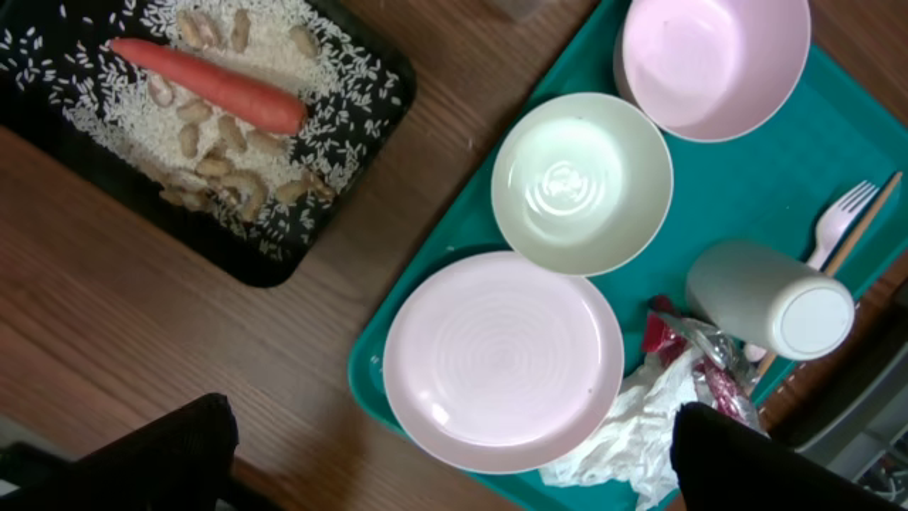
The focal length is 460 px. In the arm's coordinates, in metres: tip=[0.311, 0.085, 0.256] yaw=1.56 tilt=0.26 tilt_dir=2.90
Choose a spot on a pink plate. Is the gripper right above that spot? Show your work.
Pink plate: at (502, 371)
Spot straight below the gripper: (434, 232)
Offset right in the image ≈ 0.055 m
Offset up in the image ≈ -0.115 m
Image right, in the arm's axes = (cos(yaw), sin(yaw)) = (cos(1.56), sin(1.56)) = (0.011, 1.000)
Image up, in the arm's axes = (-sin(yaw), cos(yaw)) = (-1.000, 0.011)
Move = offset right × image right + offset up × image up = 0.055 × (0.011, 1.000) + (-0.115) × (-1.000, 0.011) = (0.116, 0.054) m
New position = tip + move = (0.311, 0.085) + (0.116, 0.054) = (0.427, 0.139) m
Distance to move = √(0.116² + 0.054²) = 0.128 m
Lined up (within 0.02 m)? 0.128 ≥ 0.02, so no
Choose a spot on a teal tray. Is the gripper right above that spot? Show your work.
Teal tray: at (758, 183)
Spot straight below the gripper: (434, 232)
Offset right in the image ≈ 0.248 m
Offset up in the image ≈ 0.037 m
Image right, in the arm's axes = (cos(yaw), sin(yaw)) = (cos(1.56), sin(1.56)) = (0.011, 1.000)
Image up, in the arm's axes = (-sin(yaw), cos(yaw)) = (-1.000, 0.011)
Move = offset right × image right + offset up × image up = 0.248 × (0.011, 1.000) + 0.037 × (-1.000, 0.011) = (-0.034, 0.248) m
New position = tip + move = (0.311, 0.085) + (-0.034, 0.248) = (0.277, 0.333) m
Distance to move = √((-0.034)² + 0.248²) = 0.250 m
Lined up (within 0.02 m)? 0.250 ≥ 0.02, so no
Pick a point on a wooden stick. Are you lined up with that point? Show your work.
Wooden stick: at (843, 253)
Spot straight below the gripper: (434, 232)
Offset right in the image ≈ 0.322 m
Offset up in the image ≈ -0.018 m
Image right, in the arm's axes = (cos(yaw), sin(yaw)) = (cos(1.56), sin(1.56)) = (0.011, 1.000)
Image up, in the arm's axes = (-sin(yaw), cos(yaw)) = (-1.000, 0.011)
Move = offset right × image right + offset up × image up = 0.322 × (0.011, 1.000) + (-0.018) × (-1.000, 0.011) = (0.022, 0.322) m
New position = tip + move = (0.311, 0.085) + (0.022, 0.322) = (0.333, 0.407) m
Distance to move = √(0.022² + 0.322²) = 0.323 m
Lined up (within 0.02 m)? 0.323 ≥ 0.02, so no
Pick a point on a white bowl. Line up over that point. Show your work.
White bowl: at (582, 176)
Spot straight below the gripper: (434, 232)
Offset right in the image ≈ 0.107 m
Offset up in the image ≈ 0.041 m
Image right, in the arm's axes = (cos(yaw), sin(yaw)) = (cos(1.56), sin(1.56)) = (0.011, 1.000)
Image up, in the arm's axes = (-sin(yaw), cos(yaw)) = (-1.000, 0.011)
Move = offset right × image right + offset up × image up = 0.107 × (0.011, 1.000) + 0.041 × (-1.000, 0.011) = (-0.040, 0.107) m
New position = tip + move = (0.311, 0.085) + (-0.040, 0.107) = (0.271, 0.192) m
Distance to move = √((-0.040)² + 0.107²) = 0.114 m
Lined up to begin with (within 0.02 m)? 0.114 ≥ 0.02, so no
